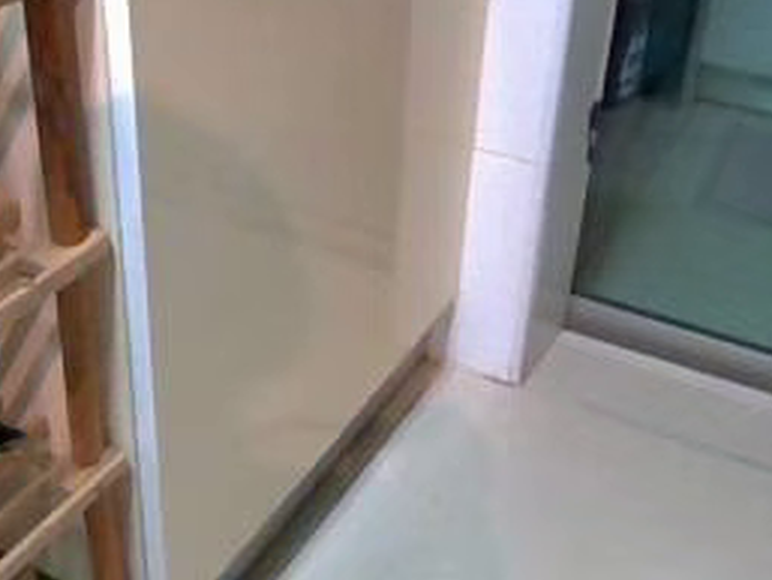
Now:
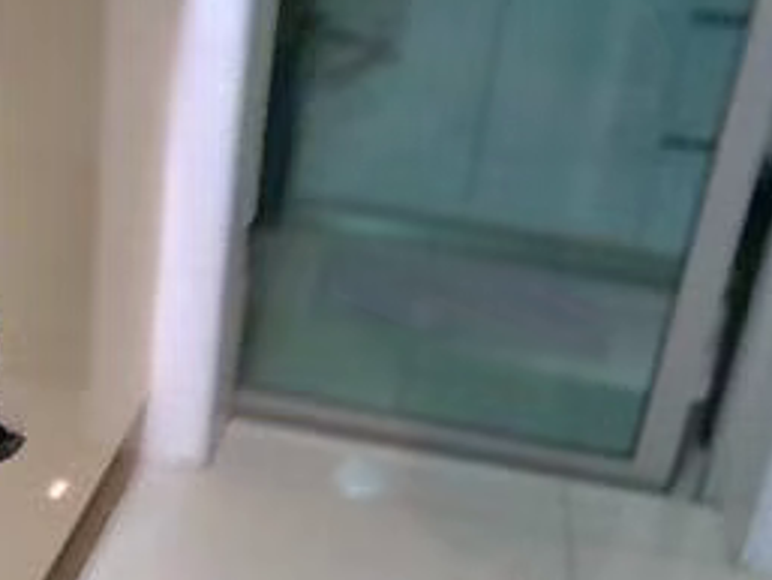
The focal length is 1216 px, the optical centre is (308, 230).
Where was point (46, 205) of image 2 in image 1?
[269, 73]
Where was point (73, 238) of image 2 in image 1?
[321, 113]
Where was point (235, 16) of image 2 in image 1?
out of view
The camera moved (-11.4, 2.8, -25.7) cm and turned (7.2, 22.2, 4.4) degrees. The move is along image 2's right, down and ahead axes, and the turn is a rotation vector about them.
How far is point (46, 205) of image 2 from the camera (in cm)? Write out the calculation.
In image 1: (269, 73)
Lens distortion: small
With the camera's turn undone = (269, 73) rotated by (-7.2, -22.2, -4.4) degrees = (-239, 244)
Disparity in x = -239 - 46 = -285 px
Pixels from centre = -239 - 308 = -547 px
Depth = (focal length · move right - pixels from centre · move ahead) / disparity = (1216 · (-11.4) - (-547) · (-25.7)) / (-285) = (-13862.4 - 14057.9) / (-285) = -27920.3 / (-285) = 98.0 cm
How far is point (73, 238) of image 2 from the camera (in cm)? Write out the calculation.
In image 1: (321, 113)
Lens distortion: small
With the camera's turn undone = (321, 113) rotated by (-7.2, -22.2, -4.4) degrees = (-176, 283)
Disparity in x = -176 - 73 = -249 px
Pixels from centre = -176 - 308 = -484 px
Depth = (focal length · move right - pixels from centre · move ahead) / disparity = (1216 · (-11.4) - (-484) · (-25.7)) / (-249) = (-13862.4 - 12438.8) / (-249) = -26301.2 / (-249) = 105.6 cm
